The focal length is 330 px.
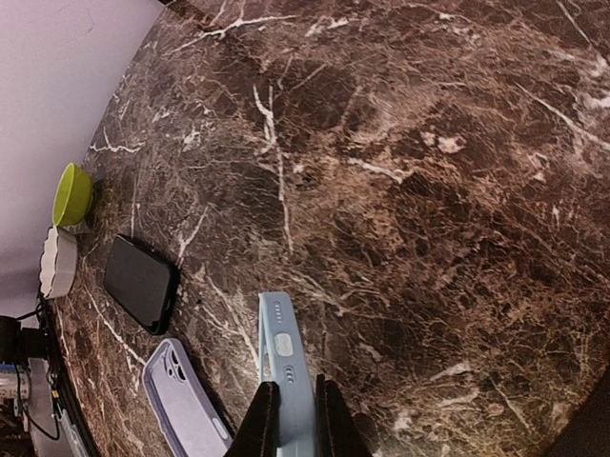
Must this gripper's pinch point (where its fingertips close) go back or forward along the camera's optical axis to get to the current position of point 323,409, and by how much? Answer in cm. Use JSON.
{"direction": "back", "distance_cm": 1.9}

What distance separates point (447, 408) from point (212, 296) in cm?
19.5

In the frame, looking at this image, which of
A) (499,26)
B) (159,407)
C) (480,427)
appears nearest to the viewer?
(480,427)

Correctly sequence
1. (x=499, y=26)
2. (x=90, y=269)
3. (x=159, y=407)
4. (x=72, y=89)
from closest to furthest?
1. (x=499, y=26)
2. (x=159, y=407)
3. (x=90, y=269)
4. (x=72, y=89)

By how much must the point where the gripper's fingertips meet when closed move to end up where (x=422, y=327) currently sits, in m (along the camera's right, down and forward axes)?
(0.069, 0.002, 0.071)

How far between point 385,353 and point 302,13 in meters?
0.309

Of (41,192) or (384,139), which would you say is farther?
(41,192)

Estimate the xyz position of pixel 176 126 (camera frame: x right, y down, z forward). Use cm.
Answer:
(-14.2, -12.3, 35.9)

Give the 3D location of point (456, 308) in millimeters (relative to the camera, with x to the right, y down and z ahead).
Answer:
(85, 42, 157)

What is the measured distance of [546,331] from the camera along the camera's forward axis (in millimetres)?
125

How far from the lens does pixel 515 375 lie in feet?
0.424

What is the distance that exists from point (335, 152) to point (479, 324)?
0.144 metres

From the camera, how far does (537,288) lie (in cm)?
13.3

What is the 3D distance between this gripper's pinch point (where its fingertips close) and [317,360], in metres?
0.108

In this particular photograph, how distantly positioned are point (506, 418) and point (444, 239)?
0.346 ft

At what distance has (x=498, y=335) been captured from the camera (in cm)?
14.0

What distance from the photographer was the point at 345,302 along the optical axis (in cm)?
19.5

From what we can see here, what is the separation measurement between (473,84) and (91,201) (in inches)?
22.08

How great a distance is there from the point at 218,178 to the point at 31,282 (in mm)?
710

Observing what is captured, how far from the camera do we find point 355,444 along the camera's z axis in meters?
0.061

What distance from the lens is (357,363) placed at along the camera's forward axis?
0.593 ft

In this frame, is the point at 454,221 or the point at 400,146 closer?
the point at 454,221

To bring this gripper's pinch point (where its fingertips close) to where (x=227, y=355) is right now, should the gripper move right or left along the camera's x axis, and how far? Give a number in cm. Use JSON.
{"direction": "left", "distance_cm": 5.4}

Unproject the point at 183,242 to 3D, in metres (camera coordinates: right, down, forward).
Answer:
(-0.108, 0.012, 0.300)

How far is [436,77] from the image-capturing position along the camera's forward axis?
0.188 metres

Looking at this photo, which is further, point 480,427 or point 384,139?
point 384,139

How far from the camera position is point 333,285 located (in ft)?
0.663
